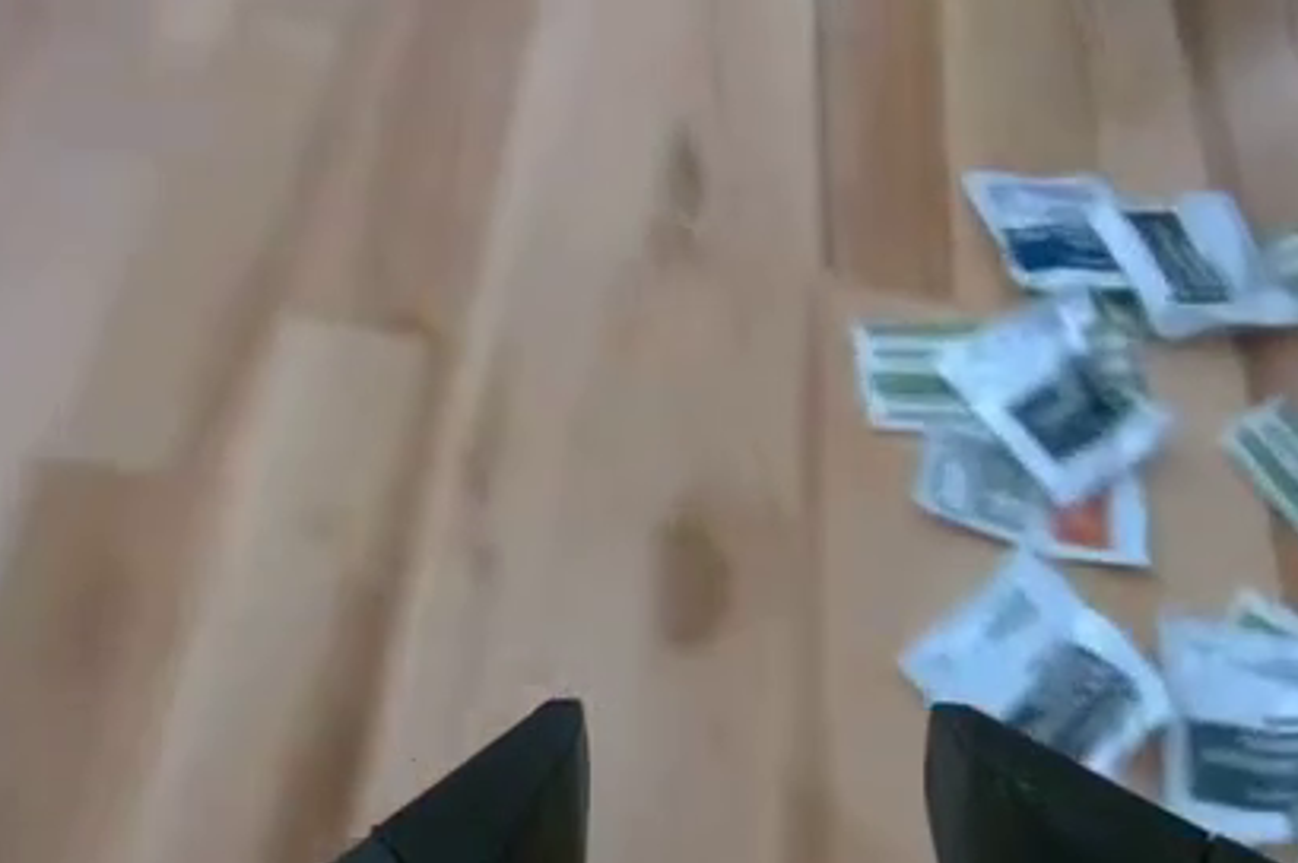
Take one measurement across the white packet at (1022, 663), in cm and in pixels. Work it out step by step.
Actual size ≈ 5.1 cm
Edges: (962, 606), (1125, 761)
Size in the image = √((1125 - 962)² + (761 - 606)²) = 225 px
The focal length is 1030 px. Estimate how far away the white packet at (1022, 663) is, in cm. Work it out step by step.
Depth = focal length × actual size / size in the image = 1030 × 5.1 / 225 = 23.3 cm
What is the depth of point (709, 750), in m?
0.23
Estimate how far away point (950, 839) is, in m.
0.10
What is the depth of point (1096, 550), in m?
0.26
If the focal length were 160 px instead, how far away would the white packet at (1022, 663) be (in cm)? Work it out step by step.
Depth = focal length × actual size / size in the image = 160 × 5.1 / 225 = 3.6 cm
